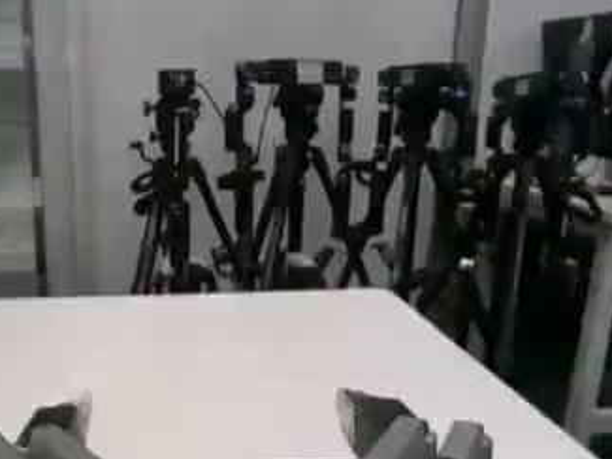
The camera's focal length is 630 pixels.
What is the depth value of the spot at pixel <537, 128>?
59.3 in
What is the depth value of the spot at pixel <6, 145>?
54.9 in
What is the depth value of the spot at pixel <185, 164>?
46.7 in
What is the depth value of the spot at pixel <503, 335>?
56.5 in
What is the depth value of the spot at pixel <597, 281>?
57.7 in
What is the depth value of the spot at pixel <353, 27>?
70.6 in
